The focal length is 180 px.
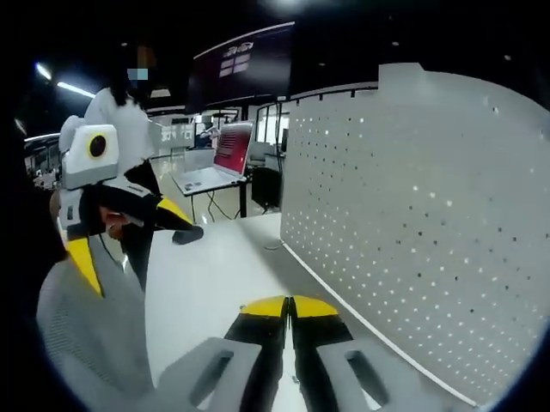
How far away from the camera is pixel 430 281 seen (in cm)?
16.6

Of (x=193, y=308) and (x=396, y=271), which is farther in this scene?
(x=193, y=308)

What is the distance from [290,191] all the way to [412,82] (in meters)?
2.79

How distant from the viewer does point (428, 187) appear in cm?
16.7

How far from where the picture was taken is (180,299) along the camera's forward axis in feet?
0.93

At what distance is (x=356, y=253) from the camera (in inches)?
11.20

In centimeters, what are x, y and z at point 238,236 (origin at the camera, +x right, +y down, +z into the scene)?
(-14.1, 7.8, 53.2)

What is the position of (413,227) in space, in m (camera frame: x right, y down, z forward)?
(0.165, 0.021, 0.191)

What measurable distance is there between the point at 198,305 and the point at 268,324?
295 millimetres

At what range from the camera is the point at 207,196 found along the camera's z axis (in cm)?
302.8

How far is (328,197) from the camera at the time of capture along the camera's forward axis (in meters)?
0.33

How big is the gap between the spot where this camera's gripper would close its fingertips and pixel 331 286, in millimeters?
258

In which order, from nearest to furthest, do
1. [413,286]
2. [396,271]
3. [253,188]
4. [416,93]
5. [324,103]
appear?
[413,286] → [396,271] → [324,103] → [416,93] → [253,188]

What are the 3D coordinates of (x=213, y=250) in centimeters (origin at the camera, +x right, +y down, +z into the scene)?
(-19.2, 10.6, 45.3)

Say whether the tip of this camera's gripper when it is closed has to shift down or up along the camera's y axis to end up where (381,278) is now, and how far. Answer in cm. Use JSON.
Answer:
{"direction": "down", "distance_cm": 5.1}

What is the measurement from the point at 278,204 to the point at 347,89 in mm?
3075

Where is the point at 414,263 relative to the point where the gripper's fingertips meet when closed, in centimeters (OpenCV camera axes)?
(16.1, 1.6, 6.3)

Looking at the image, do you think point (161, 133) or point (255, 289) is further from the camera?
point (161, 133)

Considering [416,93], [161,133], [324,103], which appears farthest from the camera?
[161,133]

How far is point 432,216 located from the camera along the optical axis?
16.5cm

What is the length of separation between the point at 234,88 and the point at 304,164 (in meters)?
0.49

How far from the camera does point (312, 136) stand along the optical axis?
34.0 centimetres

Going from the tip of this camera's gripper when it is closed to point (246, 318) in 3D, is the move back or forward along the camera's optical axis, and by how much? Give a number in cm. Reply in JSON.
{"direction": "back", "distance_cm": 5.5}

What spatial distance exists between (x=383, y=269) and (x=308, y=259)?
7.92 inches

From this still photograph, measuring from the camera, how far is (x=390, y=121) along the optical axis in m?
0.19

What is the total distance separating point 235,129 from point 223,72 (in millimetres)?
281
